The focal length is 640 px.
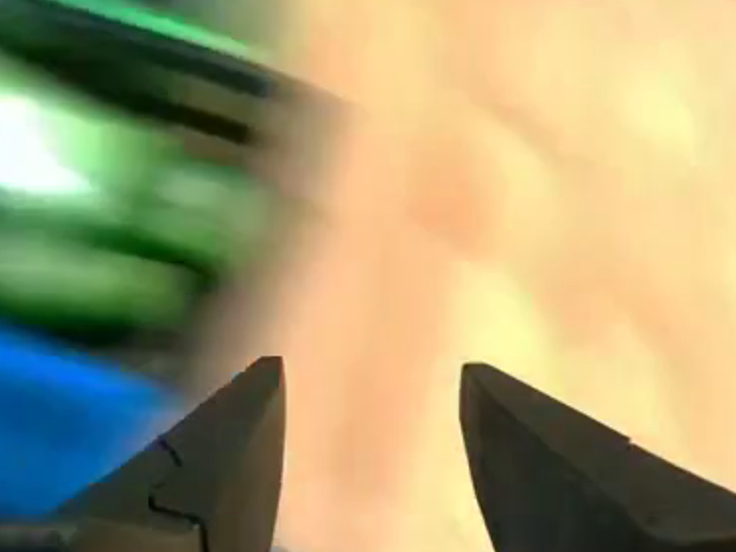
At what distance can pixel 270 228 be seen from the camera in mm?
240

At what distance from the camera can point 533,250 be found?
0.906 ft

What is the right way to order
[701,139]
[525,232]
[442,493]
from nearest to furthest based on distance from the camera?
[442,493]
[525,232]
[701,139]

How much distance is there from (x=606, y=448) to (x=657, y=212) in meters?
0.260

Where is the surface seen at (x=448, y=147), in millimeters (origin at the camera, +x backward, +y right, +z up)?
(-287, 35, 57)

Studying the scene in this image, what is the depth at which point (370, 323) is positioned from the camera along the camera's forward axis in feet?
0.782

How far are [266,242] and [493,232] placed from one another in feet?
0.320

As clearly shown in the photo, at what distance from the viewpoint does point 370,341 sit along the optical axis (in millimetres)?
235

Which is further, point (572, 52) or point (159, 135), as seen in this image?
point (572, 52)

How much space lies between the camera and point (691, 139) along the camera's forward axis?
33.8cm

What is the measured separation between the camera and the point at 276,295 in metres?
0.230

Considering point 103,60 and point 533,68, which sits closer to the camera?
point 103,60

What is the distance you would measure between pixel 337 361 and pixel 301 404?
0.82 inches

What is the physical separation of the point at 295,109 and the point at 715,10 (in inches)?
11.15

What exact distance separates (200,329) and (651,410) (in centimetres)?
17.7

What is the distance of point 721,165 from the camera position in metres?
0.336

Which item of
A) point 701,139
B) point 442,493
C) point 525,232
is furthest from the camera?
point 701,139

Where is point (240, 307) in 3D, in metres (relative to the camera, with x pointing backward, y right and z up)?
(-0.223, -0.045, -0.011)

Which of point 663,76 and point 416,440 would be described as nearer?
point 416,440

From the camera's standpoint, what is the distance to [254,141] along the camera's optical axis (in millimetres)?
255

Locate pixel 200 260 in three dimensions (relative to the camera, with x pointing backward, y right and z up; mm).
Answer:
(-225, -60, 6)

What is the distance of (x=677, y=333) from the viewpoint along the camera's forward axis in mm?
281

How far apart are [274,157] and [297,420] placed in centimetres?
10.5
